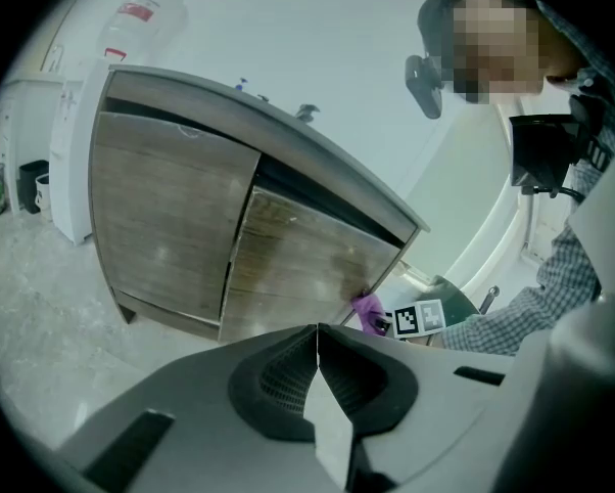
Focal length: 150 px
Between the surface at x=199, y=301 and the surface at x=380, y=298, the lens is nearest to the surface at x=199, y=301.
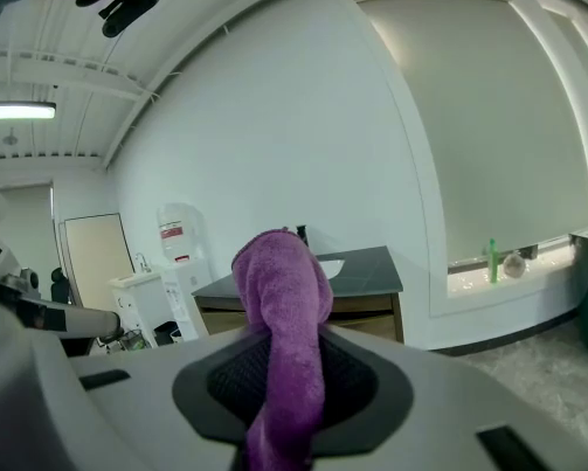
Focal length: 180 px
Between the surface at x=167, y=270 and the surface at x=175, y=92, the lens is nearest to the surface at x=167, y=270.
